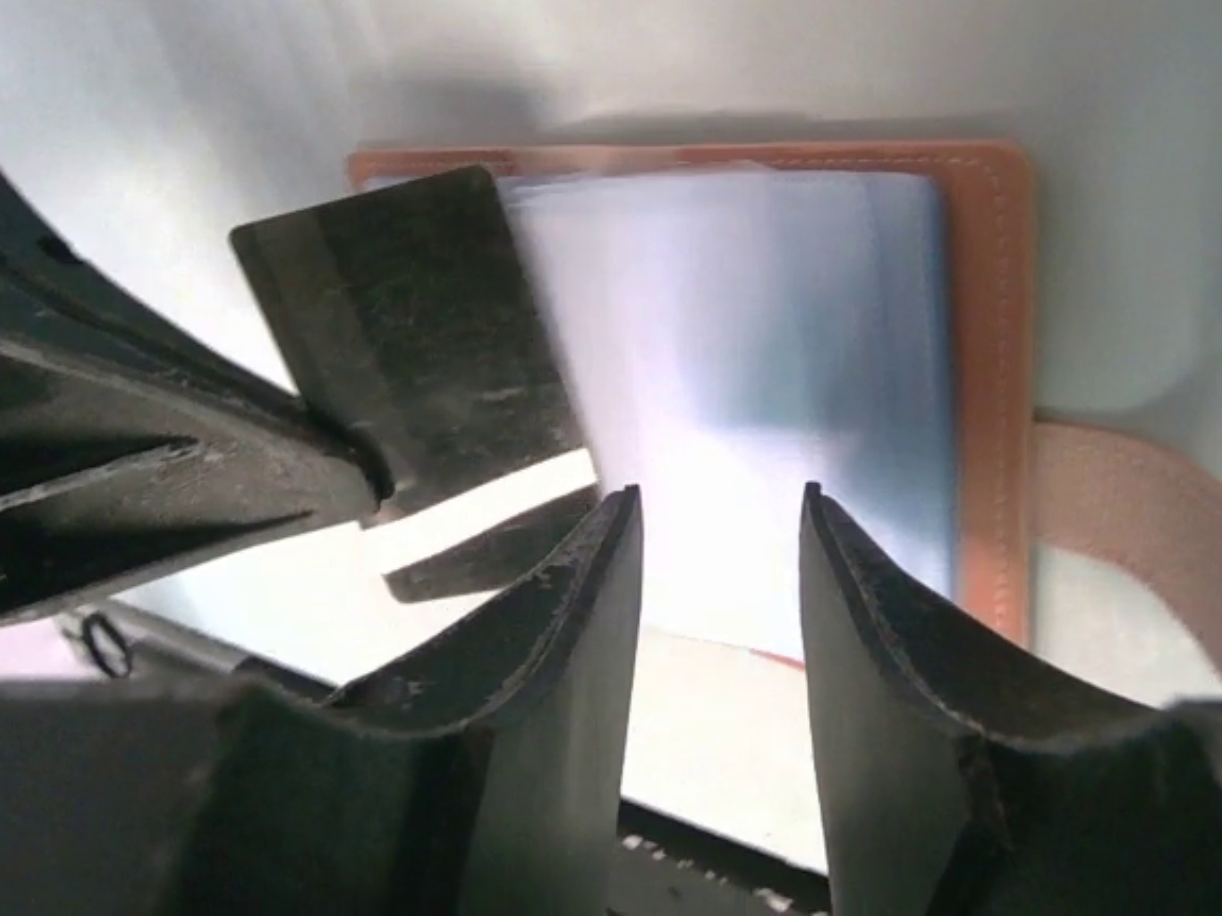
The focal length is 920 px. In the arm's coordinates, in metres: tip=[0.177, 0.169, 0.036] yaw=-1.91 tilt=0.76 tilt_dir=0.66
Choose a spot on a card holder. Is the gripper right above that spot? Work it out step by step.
Card holder: pixel (755, 364)
Going straight down, the gripper lands at: (781, 464)
Offset right in the image ~ -0.005 m
Offset up in the image ~ 0.018 m
Image right, in the arm's axes = (cos(yaw), sin(yaw)) = (cos(-1.91), sin(-1.91)) = (-0.333, -0.943)
Image up, in the arm's axes = (-sin(yaw), cos(yaw)) = (0.943, -0.333)
Move = offset right * image right + offset up * image up = -0.005 * (-0.333, -0.943) + 0.018 * (0.943, -0.333) = (0.019, -0.001) m
Target = tip + move = (0.177, 0.169) + (0.019, -0.001) = (0.196, 0.168) m
Distance to move = sqrt(0.019**2 + (-0.001)**2) = 0.019 m
Lined up (within 0.02 m)? 0.019 < 0.02, so yes
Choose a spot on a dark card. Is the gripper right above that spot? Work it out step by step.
Dark card: pixel (415, 341)
Going straight down, the gripper lands at: (781, 464)
Offset right in the image ~ -0.073 m
Offset up in the image ~ 0.010 m
Image right, in the arm's axes = (cos(yaw), sin(yaw)) = (cos(-1.91), sin(-1.91)) = (-0.333, -0.943)
Image up, in the arm's axes = (-sin(yaw), cos(yaw)) = (0.943, -0.333)
Move = offset right * image right + offset up * image up = -0.073 * (-0.333, -0.943) + 0.010 * (0.943, -0.333) = (0.034, 0.066) m
Target = tip + move = (0.177, 0.169) + (0.034, 0.066) = (0.211, 0.235) m
Distance to move = sqrt(0.034**2 + 0.066**2) = 0.074 m
Lined up (within 0.02 m)? 0.074 >= 0.02, so no
